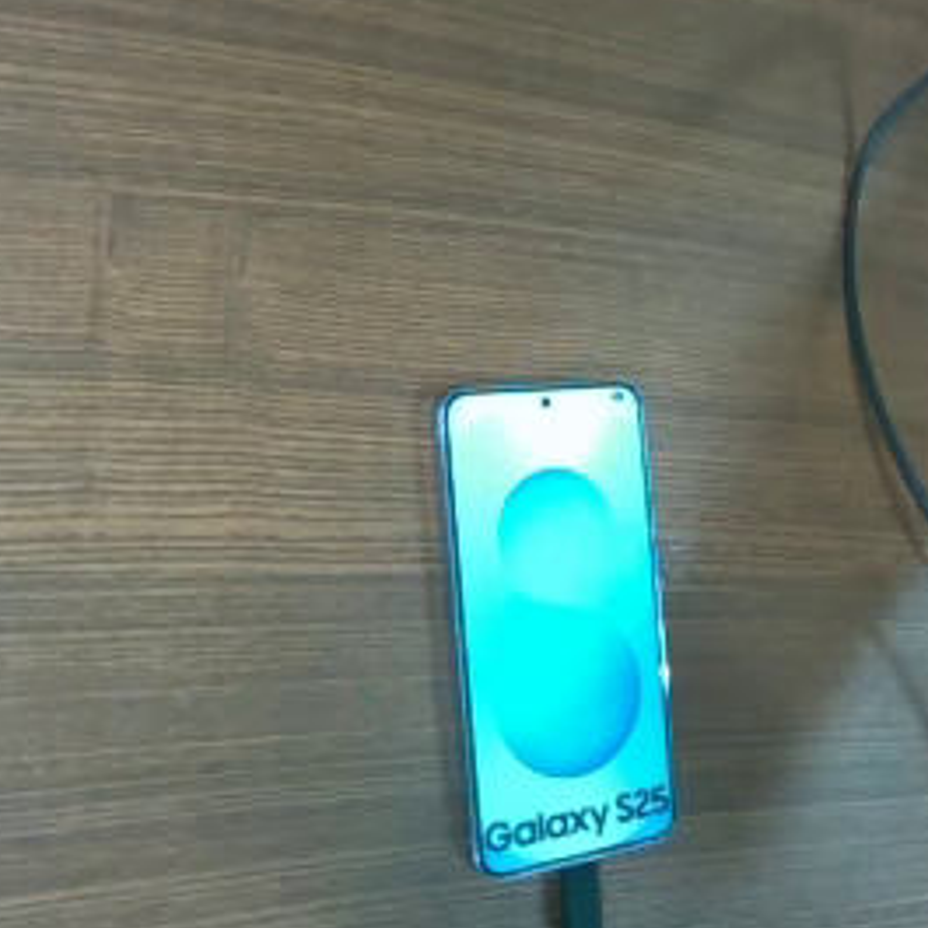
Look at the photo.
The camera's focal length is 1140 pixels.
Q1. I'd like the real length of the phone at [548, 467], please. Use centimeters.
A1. 14.5 cm.

